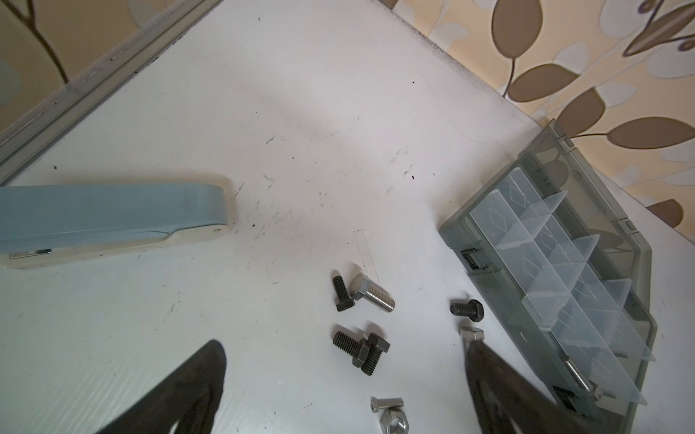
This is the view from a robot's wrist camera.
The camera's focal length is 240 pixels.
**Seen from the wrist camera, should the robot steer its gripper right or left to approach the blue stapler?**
left

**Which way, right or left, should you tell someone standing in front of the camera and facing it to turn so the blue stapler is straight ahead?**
right

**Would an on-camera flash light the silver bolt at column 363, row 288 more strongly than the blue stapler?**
no

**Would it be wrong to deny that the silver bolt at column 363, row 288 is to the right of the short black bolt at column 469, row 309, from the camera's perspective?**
no

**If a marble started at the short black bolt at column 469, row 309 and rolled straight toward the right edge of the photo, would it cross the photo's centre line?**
no

